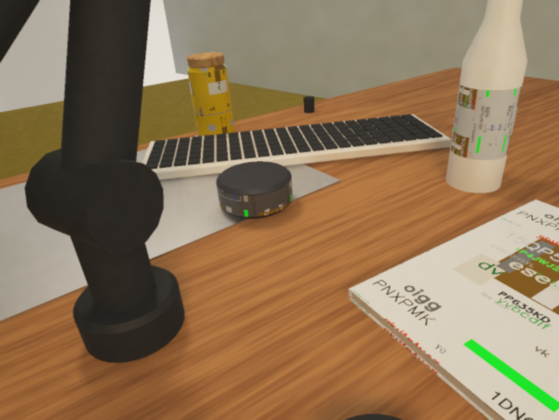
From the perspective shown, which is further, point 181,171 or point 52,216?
point 181,171

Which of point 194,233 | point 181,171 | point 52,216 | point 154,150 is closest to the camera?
point 52,216

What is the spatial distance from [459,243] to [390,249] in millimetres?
60

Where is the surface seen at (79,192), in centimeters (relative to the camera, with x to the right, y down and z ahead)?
(-11.0, -1.0, 22.8)

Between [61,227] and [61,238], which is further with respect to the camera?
[61,238]

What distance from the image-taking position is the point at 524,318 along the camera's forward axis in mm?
285

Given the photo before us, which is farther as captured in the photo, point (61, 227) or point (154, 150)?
point (154, 150)

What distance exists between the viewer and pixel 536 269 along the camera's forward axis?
329 mm

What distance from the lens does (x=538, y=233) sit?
0.37 metres

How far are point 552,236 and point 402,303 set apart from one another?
0.559ft

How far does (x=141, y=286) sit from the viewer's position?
28.2cm

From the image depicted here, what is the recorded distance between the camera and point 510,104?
422mm

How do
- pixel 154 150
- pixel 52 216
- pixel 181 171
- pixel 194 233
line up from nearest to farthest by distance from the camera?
pixel 52 216
pixel 194 233
pixel 181 171
pixel 154 150

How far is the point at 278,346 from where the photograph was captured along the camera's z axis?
291mm

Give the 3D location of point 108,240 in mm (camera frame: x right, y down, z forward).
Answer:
(-99, 17, 240)

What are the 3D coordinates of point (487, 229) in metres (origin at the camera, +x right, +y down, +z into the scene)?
(0.194, 0.018, 0.384)

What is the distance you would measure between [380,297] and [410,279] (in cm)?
3.4

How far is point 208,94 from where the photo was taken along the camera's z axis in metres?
0.64

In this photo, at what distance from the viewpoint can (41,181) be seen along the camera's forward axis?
0.25 metres

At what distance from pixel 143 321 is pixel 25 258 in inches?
8.18

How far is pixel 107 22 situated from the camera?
0.742 ft

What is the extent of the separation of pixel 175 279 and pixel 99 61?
0.16 m

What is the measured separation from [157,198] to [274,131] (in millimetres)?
406
